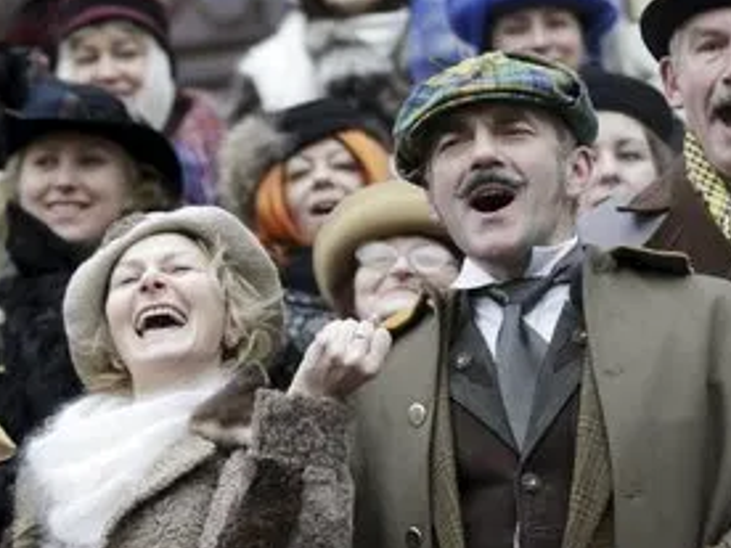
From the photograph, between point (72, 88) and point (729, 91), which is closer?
point (729, 91)

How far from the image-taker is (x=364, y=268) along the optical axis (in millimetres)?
6762

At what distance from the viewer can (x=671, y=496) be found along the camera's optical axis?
501 centimetres

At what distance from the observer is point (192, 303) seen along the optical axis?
557cm

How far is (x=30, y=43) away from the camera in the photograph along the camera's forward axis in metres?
9.06

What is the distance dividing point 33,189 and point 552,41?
174 cm

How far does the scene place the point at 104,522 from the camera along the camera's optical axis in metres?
5.32

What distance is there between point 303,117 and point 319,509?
277 centimetres

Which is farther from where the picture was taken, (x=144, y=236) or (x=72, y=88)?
(x=72, y=88)

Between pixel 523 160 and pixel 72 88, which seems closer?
pixel 523 160

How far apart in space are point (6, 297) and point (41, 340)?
0.31 meters

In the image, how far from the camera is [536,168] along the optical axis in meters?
5.32

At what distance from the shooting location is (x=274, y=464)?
500cm

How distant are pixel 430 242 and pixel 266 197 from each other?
3.03 ft

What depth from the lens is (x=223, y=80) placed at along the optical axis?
1085 centimetres

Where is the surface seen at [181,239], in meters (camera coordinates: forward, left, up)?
(5.68, 0.32, 0.06)

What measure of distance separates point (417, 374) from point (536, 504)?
0.35m

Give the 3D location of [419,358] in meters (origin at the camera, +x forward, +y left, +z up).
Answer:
(5.30, -0.09, -0.14)

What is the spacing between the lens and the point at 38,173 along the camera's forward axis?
7007 millimetres

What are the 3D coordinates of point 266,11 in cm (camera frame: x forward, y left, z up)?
(1091, 33, 88)

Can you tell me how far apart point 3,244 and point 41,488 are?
1733 millimetres
